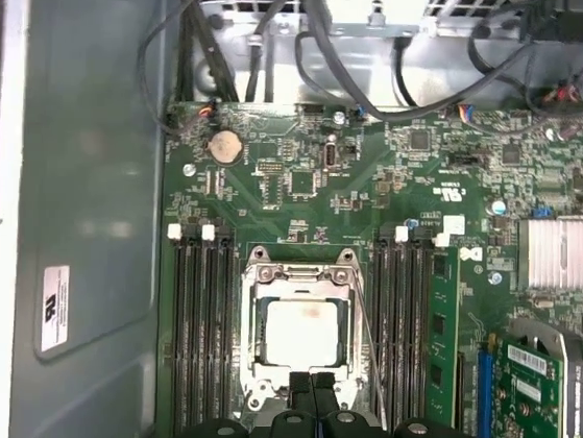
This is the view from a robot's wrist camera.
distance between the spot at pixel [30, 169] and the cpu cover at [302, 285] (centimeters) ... 16.1
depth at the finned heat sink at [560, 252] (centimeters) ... 24.9
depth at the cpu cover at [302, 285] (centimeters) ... 25.2
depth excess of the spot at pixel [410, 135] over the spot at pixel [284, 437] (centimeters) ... 16.3
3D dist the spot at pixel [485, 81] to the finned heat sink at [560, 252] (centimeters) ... 11.3
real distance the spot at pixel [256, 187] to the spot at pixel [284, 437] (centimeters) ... 18.0
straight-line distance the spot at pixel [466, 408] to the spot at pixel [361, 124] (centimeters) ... 19.0
